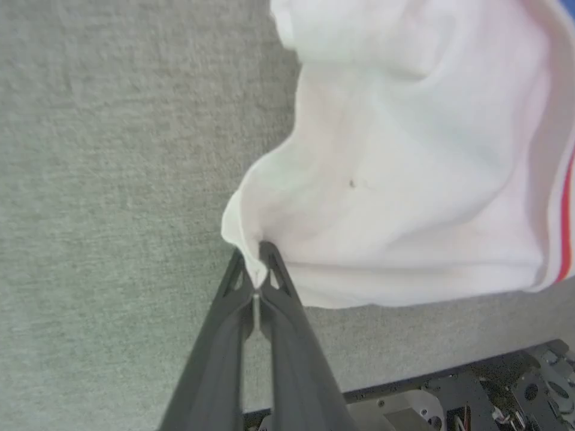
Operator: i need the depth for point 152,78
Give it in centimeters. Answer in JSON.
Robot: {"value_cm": 9.0}
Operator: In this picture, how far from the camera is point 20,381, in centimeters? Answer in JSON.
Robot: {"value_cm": 9.7}
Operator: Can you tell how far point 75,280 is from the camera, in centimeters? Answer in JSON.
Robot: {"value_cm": 9.4}
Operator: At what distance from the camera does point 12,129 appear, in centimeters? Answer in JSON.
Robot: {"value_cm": 8.2}
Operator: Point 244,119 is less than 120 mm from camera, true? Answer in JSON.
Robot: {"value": true}
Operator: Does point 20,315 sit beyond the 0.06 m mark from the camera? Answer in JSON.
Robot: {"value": true}
